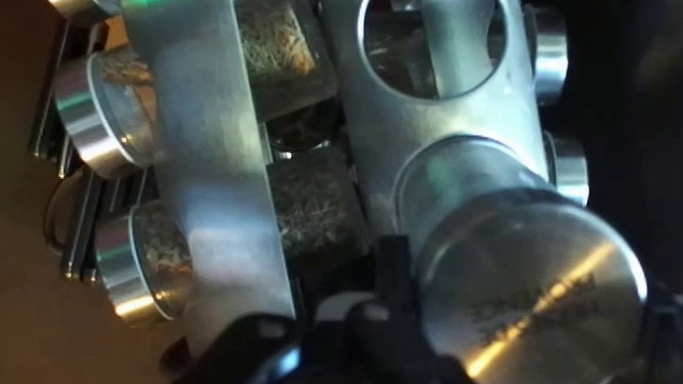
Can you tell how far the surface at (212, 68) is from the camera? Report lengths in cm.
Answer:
17.8 cm
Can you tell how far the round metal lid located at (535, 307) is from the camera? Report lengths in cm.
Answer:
13.5 cm
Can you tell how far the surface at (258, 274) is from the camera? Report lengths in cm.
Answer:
17.8 cm
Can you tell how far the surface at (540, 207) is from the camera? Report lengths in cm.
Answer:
13.5 cm
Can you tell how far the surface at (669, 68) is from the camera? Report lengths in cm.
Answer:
30.0 cm
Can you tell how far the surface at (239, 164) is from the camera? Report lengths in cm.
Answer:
17.8 cm
